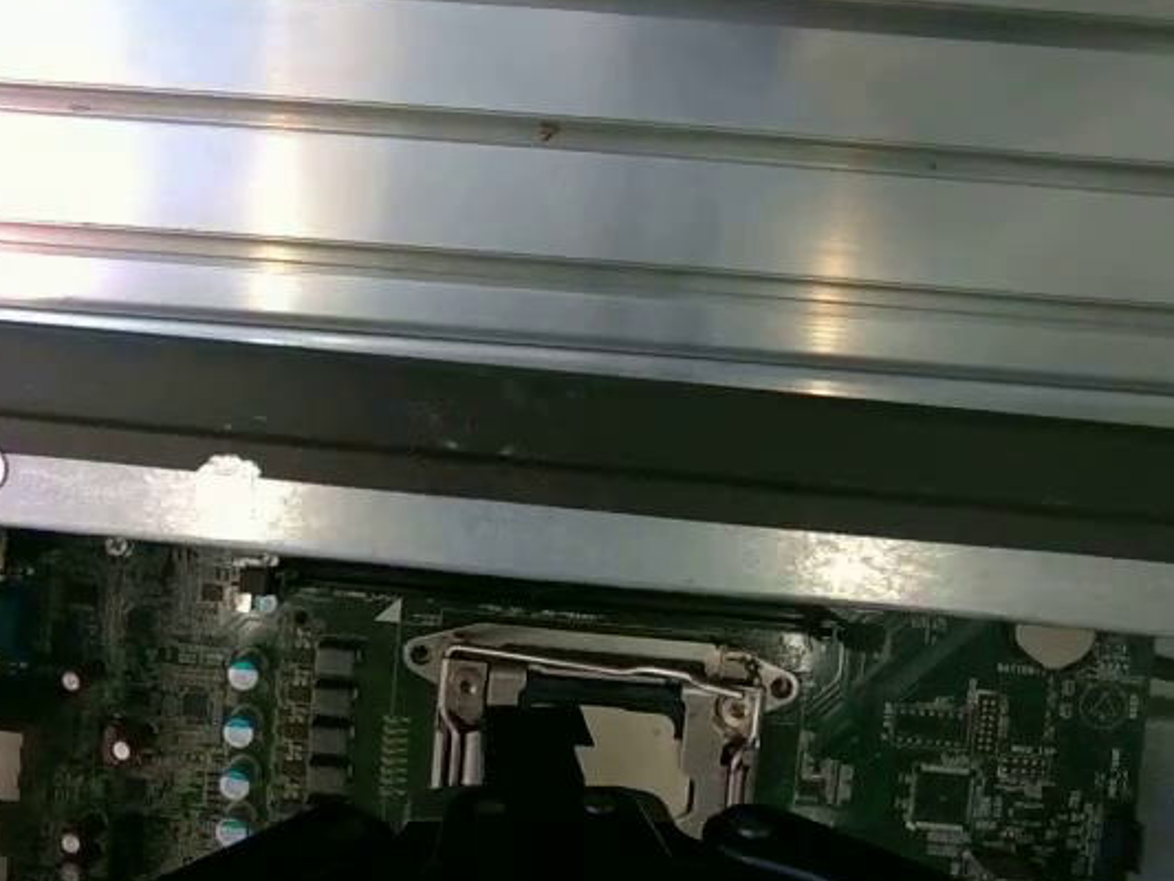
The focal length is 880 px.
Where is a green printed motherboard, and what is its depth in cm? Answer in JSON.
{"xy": [236, 690], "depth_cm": 23.4}
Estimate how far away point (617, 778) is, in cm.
22.3
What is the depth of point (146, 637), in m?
0.234
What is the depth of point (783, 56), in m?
0.255
